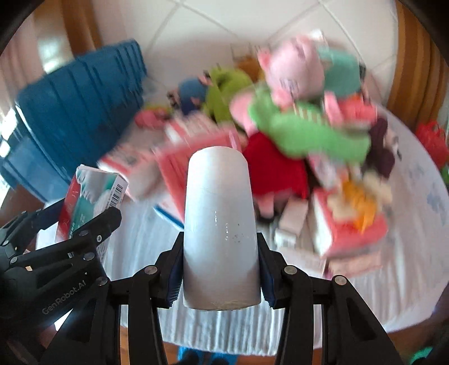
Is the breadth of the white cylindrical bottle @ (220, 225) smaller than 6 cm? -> yes
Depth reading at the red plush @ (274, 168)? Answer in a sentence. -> It's 20.7 cm away.
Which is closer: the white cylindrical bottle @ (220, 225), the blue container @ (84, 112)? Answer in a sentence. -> That's the white cylindrical bottle.
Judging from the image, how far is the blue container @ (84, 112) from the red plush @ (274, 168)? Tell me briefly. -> ~40.2 cm
